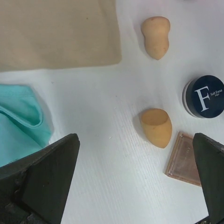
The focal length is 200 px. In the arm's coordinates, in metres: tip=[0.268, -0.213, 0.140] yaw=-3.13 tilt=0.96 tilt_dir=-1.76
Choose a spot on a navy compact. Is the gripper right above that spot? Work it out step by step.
Navy compact: at (205, 95)
Going straight down, the gripper lands at: (109, 130)
Error right in the image ~ 0.136 m
Error up in the image ~ 0.049 m
Image right, in the arm's axes = (cos(yaw), sin(yaw)) = (cos(-3.13), sin(-3.13)) = (-1.000, -0.012)
Image up, in the arm's axes = (-sin(yaw), cos(yaw)) = (0.012, -1.000)
Move = error right * image right + error up * image up = 0.136 * (-1.000, -0.012) + 0.049 * (0.012, -1.000) = (-0.135, -0.051) m
Target = tip + move = (0.268, -0.213) + (-0.135, -0.051) = (0.133, -0.264) m
Length of the move = sqrt((-0.135)**2 + (-0.051)**2) = 0.144 m
Lined up (within 0.02 m)? 0.144 >= 0.02, so no
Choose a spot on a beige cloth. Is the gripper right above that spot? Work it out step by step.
Beige cloth: at (25, 33)
Going straight down, the gripper lands at: (109, 130)
Error right in the image ~ -0.100 m
Error up in the image ~ 0.114 m
Image right, in the arm's axes = (cos(yaw), sin(yaw)) = (cos(-3.13), sin(-3.13)) = (-1.000, -0.012)
Image up, in the arm's axes = (-sin(yaw), cos(yaw)) = (0.012, -1.000)
Move = error right * image right + error up * image up = -0.100 * (-1.000, -0.012) + 0.114 * (0.012, -1.000) = (0.101, -0.113) m
Target = tip + move = (0.268, -0.213) + (0.101, -0.113) = (0.369, -0.326) m
Length of the move = sqrt(0.101**2 + (-0.113)**2) = 0.152 m
Lined up (within 0.02 m)? 0.152 >= 0.02, so no
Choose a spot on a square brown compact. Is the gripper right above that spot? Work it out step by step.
Square brown compact: at (184, 161)
Going straight down, the gripper lands at: (109, 130)
Error right in the image ~ 0.111 m
Error up in the image ~ -0.046 m
Image right, in the arm's axes = (cos(yaw), sin(yaw)) = (cos(-3.13), sin(-3.13)) = (-1.000, -0.012)
Image up, in the arm's axes = (-sin(yaw), cos(yaw)) = (0.012, -1.000)
Move = error right * image right + error up * image up = 0.111 * (-1.000, -0.012) + (-0.046) * (0.012, -1.000) = (-0.112, 0.045) m
Target = tip + move = (0.268, -0.213) + (-0.112, 0.045) = (0.156, -0.168) m
Length of the move = sqrt((-0.112)**2 + 0.045**2) = 0.121 m
Lined up (within 0.02 m)? 0.121 >= 0.02, so no
